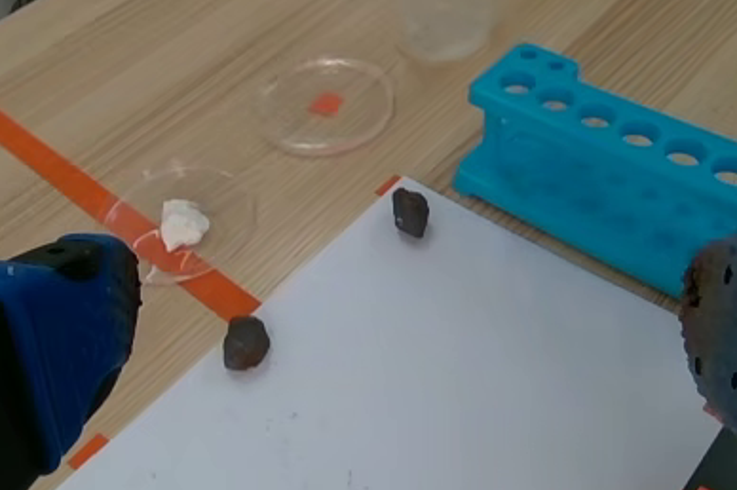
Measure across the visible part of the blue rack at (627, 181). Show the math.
Real span: about 7.4 cm
Opposite edges: (577, 246), (642, 107)
Apparent span = sqrt((642 - 577)^2 + (246 - 107)^2) = 153 px
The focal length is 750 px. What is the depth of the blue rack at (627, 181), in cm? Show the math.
Distance = focal length * real span / apparent span = 750 * 7.4 / 153 = 36.3 cm
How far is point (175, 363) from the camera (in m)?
0.374
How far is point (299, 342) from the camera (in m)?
0.374
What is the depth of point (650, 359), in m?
0.348
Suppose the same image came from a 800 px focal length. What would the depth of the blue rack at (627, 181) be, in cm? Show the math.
Distance = focal length * real span / apparent span = 800 * 7.4 / 153 = 38.7 cm
